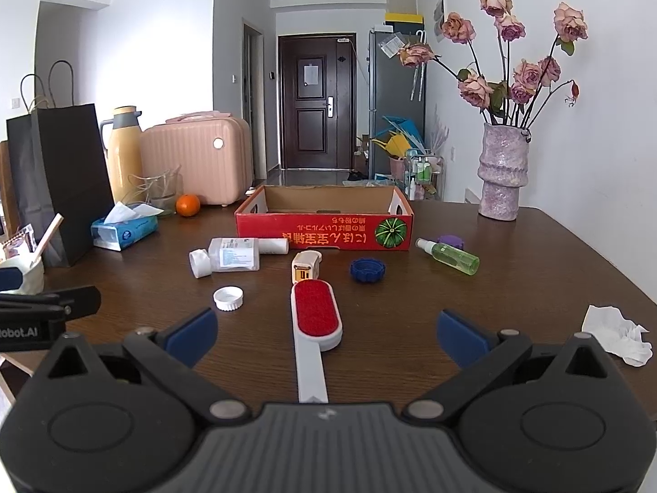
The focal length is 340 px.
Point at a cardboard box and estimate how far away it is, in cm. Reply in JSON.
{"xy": [345, 217], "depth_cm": 60.3}
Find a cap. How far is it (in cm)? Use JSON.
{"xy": [366, 268], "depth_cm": 53.9}
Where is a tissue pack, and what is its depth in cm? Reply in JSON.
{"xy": [112, 236], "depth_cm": 61.0}
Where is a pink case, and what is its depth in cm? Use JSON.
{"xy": [217, 175], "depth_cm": 85.4}
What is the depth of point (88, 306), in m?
0.168
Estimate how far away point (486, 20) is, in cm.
125.4
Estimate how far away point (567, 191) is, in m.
0.742
